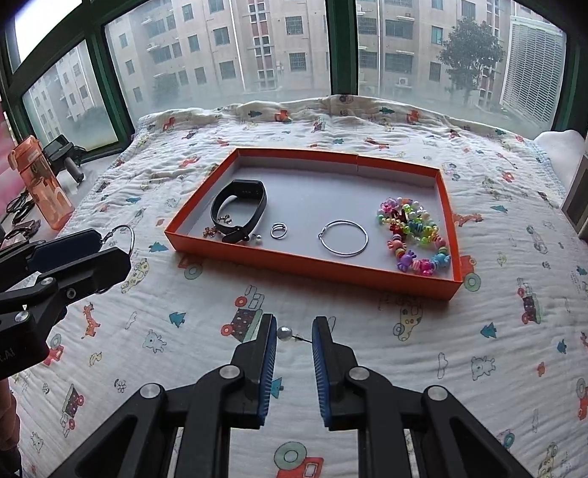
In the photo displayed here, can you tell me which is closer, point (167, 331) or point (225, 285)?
point (167, 331)

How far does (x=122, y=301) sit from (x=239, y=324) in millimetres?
144

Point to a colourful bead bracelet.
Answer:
(413,234)

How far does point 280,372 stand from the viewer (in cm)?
17.9

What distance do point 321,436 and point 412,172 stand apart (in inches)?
12.64

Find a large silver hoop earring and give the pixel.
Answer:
(123,234)

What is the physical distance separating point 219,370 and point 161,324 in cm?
17.5

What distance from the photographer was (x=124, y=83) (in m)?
0.51

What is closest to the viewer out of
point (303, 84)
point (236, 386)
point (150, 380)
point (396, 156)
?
point (236, 386)

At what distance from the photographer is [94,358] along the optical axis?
185 mm

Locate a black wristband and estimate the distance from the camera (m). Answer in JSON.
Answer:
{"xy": [240, 204], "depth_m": 0.326}

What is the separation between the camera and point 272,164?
1.249 ft

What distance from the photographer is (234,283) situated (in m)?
0.24

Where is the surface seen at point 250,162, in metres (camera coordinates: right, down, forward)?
(-0.066, -0.118, 0.388)

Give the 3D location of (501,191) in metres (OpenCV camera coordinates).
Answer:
(0.324, -0.079, 0.308)

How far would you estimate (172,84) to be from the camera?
52.3cm

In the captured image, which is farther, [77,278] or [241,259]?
[241,259]

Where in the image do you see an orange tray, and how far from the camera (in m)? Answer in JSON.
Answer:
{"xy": [303, 264], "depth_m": 0.225}

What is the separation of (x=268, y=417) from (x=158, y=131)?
2.063ft

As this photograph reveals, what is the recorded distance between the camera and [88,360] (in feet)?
0.60

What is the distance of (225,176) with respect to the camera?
361 millimetres

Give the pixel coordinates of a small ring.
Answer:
[278, 230]

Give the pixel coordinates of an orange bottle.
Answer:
[43,183]
